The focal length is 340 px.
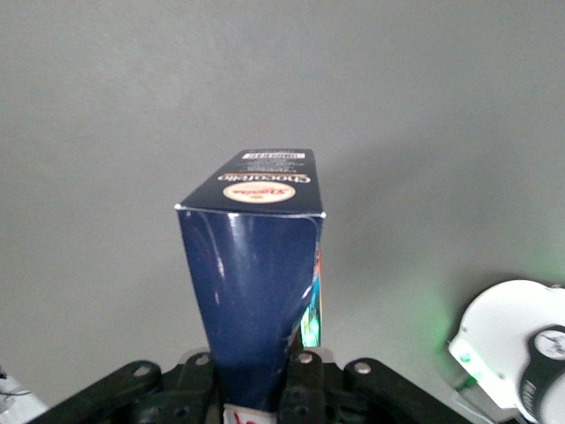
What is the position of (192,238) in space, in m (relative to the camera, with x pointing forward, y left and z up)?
(0.085, 0.023, -0.005)

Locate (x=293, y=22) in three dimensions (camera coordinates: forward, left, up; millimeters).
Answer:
(397, -10, 226)

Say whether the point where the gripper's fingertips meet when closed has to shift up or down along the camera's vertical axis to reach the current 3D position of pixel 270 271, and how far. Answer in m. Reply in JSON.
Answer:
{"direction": "up", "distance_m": 0.038}

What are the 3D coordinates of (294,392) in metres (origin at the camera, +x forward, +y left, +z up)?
(0.092, -0.003, -0.047)

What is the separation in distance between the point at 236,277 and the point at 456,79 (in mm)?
471

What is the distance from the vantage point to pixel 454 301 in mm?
551

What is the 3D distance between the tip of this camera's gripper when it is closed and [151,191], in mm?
329

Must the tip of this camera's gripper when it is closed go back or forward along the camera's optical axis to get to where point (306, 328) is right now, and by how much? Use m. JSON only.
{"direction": "back", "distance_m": 0.024}

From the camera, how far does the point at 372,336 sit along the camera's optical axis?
0.56m

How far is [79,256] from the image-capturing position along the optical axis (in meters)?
0.46

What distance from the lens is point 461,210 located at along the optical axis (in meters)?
0.50

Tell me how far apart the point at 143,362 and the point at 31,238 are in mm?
434

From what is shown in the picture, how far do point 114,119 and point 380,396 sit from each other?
1.393ft

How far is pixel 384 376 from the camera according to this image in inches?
4.09

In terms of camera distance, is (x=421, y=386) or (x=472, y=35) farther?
(x=421, y=386)

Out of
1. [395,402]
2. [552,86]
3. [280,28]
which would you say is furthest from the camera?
[552,86]

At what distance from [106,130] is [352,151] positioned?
310mm

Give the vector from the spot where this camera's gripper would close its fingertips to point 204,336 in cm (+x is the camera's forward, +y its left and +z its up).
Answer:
(34.5, 10.8, -12.5)

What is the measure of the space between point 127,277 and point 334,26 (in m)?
0.42

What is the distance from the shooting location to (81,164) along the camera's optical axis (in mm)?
422

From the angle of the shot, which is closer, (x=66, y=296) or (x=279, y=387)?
(x=279, y=387)

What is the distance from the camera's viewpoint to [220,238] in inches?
3.30

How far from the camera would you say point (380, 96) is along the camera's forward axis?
1.436ft

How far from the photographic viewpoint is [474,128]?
470 mm

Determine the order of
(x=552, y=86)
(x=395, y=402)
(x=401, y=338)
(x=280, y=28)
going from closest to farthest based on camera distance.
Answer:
(x=395, y=402), (x=280, y=28), (x=552, y=86), (x=401, y=338)

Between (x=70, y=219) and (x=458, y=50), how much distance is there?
1.786 feet

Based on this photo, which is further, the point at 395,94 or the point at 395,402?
the point at 395,94
